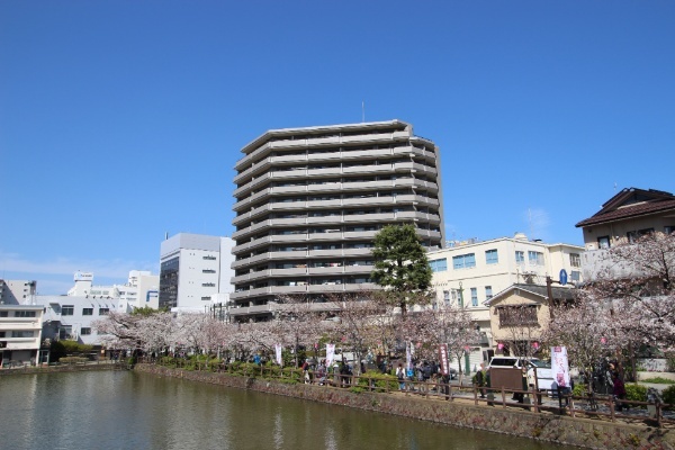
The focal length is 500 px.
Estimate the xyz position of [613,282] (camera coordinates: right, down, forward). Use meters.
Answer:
(16.00, 3.36, 28.94)

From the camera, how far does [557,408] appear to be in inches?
934

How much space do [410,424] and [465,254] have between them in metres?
30.8

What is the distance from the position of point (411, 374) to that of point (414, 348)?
3.43 m

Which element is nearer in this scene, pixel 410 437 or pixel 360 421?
pixel 410 437

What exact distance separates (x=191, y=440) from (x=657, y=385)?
89.2 feet

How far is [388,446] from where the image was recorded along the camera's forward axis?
77.7ft

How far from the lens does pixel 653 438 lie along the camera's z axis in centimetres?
1942

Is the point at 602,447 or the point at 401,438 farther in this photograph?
the point at 401,438

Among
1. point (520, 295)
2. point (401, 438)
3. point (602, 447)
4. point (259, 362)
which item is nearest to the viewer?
point (602, 447)

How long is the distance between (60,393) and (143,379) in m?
13.8

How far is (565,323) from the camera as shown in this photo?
2755cm

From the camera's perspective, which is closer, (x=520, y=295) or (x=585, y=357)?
(x=585, y=357)

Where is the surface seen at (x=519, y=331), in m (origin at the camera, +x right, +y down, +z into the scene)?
(14.89, 8.71, 40.94)

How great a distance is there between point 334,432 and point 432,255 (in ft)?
119

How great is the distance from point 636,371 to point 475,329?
16395 millimetres

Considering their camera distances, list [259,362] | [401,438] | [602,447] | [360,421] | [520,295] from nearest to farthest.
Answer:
1. [602,447]
2. [401,438]
3. [360,421]
4. [520,295]
5. [259,362]

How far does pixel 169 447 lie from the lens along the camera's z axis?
2469 centimetres

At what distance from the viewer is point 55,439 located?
88.1 ft

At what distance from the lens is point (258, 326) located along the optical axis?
57.9 m

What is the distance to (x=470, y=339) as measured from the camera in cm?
3966

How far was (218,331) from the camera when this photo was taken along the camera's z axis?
61.9 metres

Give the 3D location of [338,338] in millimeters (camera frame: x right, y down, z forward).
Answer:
(51, 10350, 45719)
